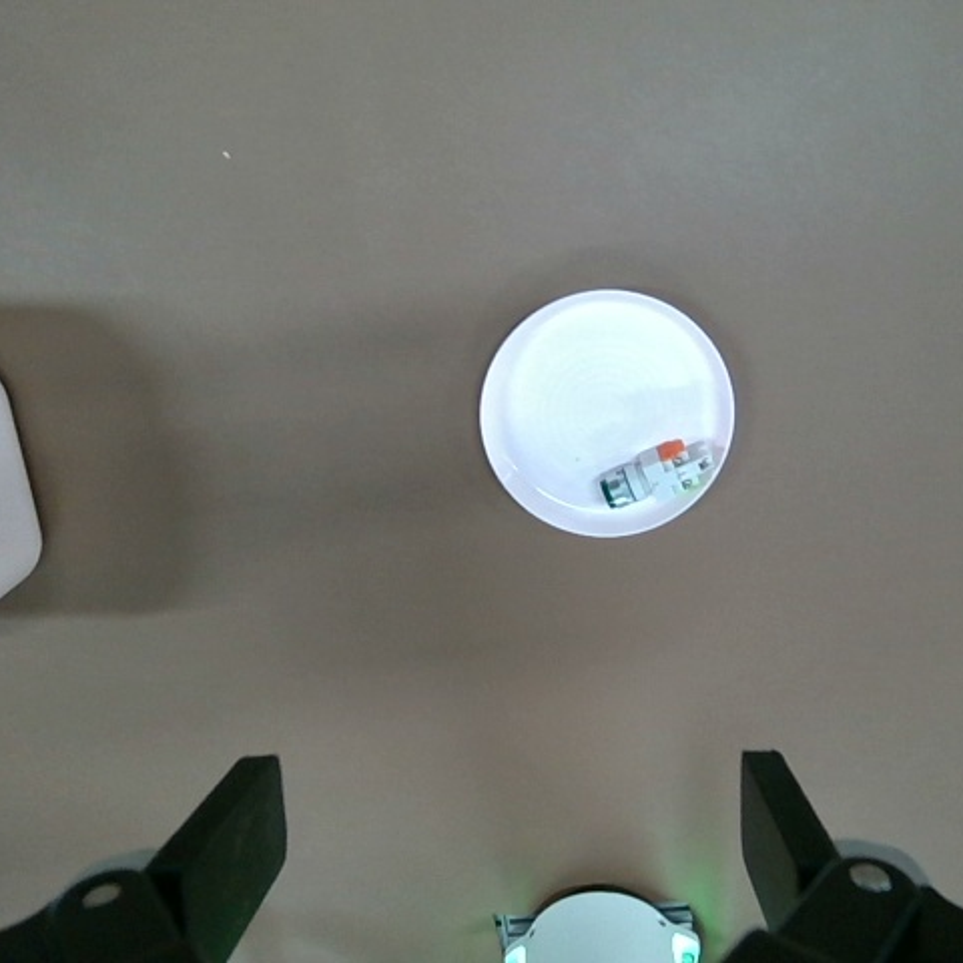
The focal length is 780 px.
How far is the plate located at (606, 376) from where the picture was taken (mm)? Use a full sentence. The distance between the camera and the plate comes out to 570 millimeters.
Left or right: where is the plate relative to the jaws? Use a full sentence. To center on the plate, the arm must translate right.
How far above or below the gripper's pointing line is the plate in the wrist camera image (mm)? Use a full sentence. Viewed through the wrist-mounted camera, the plate is displaced vertically from the gripper's boresight by 91 millimeters up.
